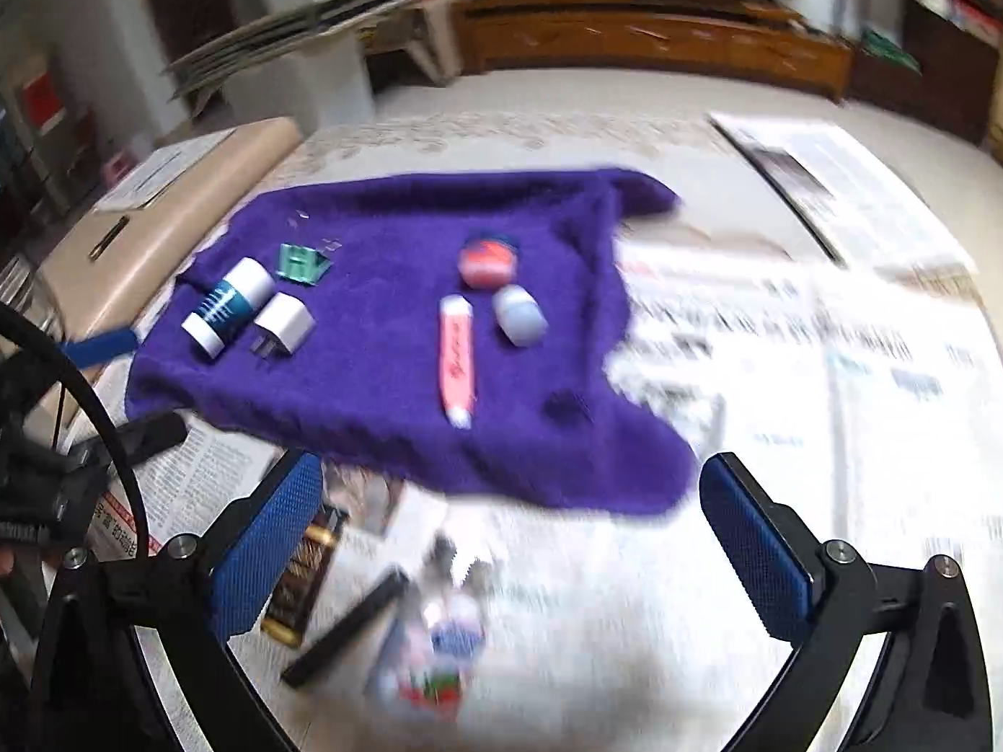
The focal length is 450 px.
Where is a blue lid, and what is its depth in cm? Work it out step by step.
Pixel: (503, 241)
Edges: (469, 238), (517, 243)
Size in the image = sqrt((517 - 469)**2 + (243 - 238)**2) = 48 px
True size ~ 3.2 cm
Depth = focal length * true size / size in the image = 450 * 3.2 / 48 = 30.0 cm
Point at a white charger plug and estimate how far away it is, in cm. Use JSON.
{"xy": [285, 323], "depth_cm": 25.6}
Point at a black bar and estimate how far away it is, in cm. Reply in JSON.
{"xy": [345, 628], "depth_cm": 14.7}
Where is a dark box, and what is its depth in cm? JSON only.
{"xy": [306, 577], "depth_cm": 16.7}
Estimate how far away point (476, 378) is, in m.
0.24
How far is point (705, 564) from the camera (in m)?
0.16
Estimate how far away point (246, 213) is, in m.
0.35
